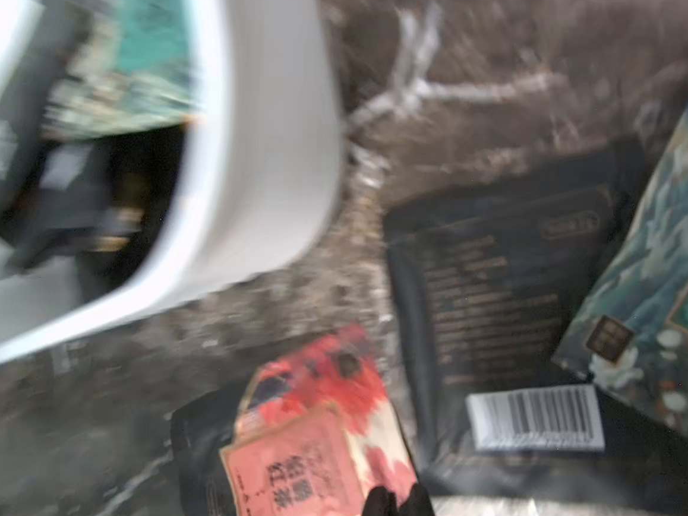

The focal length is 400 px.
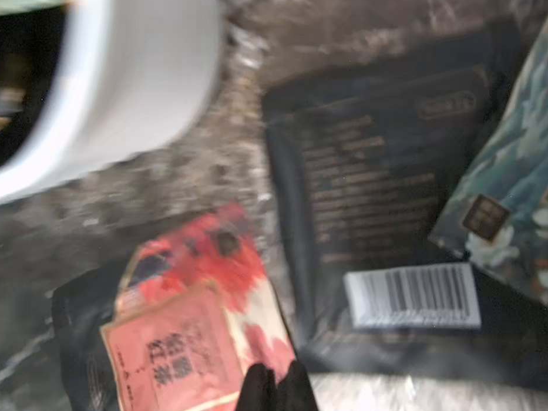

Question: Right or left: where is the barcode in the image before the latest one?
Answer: right

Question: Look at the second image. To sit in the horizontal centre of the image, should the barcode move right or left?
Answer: left

